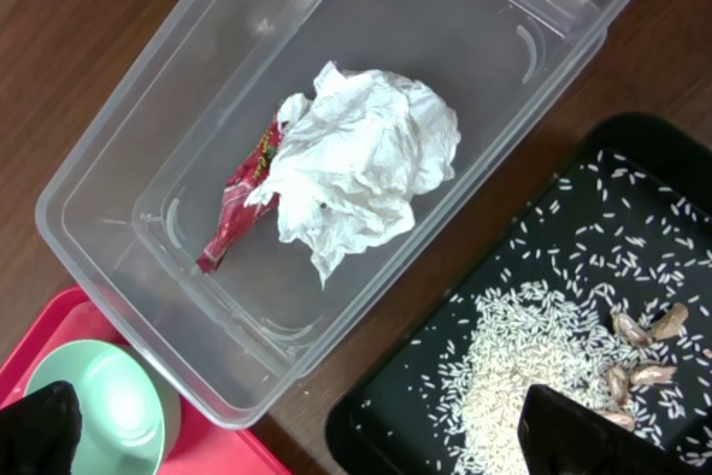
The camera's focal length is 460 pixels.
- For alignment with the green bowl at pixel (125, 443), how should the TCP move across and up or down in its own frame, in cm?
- The alignment correction needed for the green bowl at pixel (125, 443) in the gripper's frame is 13 centimeters to the left and 22 centimeters down.
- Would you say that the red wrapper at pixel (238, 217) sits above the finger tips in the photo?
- Yes.
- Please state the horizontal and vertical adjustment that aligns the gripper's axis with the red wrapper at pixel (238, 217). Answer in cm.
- The in-plane displacement from the gripper axis to the red wrapper at pixel (238, 217) amounts to 4 centimeters to the left and 5 centimeters down.
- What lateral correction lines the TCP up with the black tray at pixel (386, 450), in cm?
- Roughly 6 centimeters to the right for the black tray at pixel (386, 450).
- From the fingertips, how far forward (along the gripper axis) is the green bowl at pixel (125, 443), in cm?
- 18 centimeters from the fingertips.
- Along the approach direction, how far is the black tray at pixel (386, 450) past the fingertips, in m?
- That'd be 0.15 meters.
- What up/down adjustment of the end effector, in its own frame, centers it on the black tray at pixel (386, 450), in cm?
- In the end effector's frame, the vertical correction needed to align with the black tray at pixel (386, 450) is 19 centimeters down.
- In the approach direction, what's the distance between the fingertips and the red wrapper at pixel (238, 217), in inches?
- 9 inches from the fingertips.
